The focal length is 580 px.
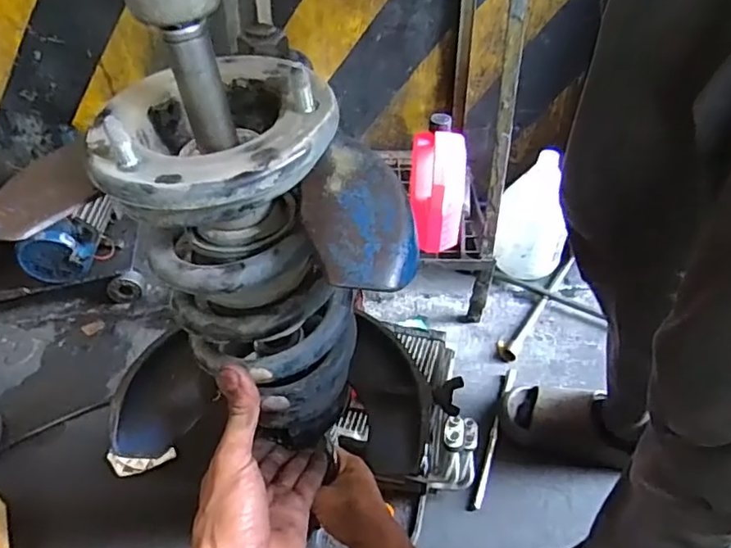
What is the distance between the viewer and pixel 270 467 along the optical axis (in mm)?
456

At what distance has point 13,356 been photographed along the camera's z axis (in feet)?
3.724

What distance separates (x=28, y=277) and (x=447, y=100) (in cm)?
98.0

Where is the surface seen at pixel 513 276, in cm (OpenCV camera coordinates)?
(31.9, 0.5, 125.0)

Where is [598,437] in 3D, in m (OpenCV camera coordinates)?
(0.375, 0.262, 0.930)

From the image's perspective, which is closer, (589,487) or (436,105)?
(589,487)

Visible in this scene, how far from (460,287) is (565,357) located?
0.264 m

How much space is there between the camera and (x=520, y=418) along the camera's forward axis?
979 millimetres

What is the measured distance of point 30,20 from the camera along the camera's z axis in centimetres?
117.6

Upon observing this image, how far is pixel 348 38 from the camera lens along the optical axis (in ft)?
4.083

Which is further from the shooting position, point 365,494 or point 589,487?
point 589,487

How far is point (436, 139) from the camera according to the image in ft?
3.352

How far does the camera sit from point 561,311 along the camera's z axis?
3.938 ft

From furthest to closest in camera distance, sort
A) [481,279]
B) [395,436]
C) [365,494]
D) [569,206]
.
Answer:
[481,279] → [569,206] → [365,494] → [395,436]

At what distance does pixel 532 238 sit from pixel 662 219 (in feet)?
2.029

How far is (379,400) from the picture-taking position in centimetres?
46.2

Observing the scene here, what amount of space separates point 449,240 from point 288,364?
0.731 m

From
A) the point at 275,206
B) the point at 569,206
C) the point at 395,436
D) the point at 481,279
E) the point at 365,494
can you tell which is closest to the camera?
the point at 275,206

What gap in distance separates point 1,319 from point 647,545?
4.024 feet

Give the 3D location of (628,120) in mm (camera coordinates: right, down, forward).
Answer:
(244, -142, 539)

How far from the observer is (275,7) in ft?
3.924

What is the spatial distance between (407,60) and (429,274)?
476 mm

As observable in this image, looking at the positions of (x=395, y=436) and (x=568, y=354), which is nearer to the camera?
(x=395, y=436)
